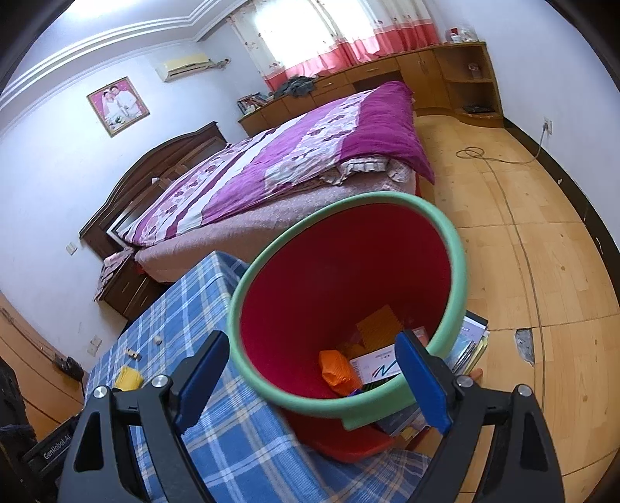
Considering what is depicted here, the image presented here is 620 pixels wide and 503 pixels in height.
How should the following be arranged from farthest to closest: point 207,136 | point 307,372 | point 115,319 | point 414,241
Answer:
point 207,136 > point 115,319 > point 307,372 > point 414,241

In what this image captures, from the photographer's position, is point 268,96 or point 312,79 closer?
point 312,79

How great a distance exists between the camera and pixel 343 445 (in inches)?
8.06

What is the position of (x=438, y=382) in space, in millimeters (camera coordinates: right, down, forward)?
(45, 40, 69)

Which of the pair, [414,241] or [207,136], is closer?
[414,241]

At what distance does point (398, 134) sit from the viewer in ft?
1.731

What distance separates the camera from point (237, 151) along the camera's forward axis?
2043 mm

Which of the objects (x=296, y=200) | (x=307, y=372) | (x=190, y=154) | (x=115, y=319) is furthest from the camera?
(x=190, y=154)

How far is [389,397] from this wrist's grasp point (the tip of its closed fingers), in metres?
0.073

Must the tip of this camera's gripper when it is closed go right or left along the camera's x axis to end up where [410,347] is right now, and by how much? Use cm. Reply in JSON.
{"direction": "right", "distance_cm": 4.3}

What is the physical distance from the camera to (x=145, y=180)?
1.780 meters

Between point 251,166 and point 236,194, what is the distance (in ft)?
1.402

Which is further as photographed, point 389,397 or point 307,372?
point 307,372

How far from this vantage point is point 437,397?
0.212ft

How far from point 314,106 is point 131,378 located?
309.9cm

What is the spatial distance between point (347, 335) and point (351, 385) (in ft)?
0.401

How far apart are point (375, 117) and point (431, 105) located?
1971mm

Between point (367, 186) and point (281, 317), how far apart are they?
1.324 feet

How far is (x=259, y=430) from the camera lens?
0.171 m

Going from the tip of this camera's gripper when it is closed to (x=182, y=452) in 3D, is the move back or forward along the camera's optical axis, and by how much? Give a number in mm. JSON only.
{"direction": "back", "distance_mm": 88}

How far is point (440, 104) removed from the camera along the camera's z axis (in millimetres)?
1769

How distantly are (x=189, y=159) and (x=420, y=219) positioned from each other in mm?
2697

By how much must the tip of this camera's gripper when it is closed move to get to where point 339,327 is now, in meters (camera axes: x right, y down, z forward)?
(0.050, 0.069, 0.290)

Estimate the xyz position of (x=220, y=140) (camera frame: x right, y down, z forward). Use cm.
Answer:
(-114.2, -161.7, 252.5)

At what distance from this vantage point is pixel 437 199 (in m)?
1.076

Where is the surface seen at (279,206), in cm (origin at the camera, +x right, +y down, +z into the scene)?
(-9.9, -19.7, 72.4)

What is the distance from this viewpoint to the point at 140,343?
372 millimetres
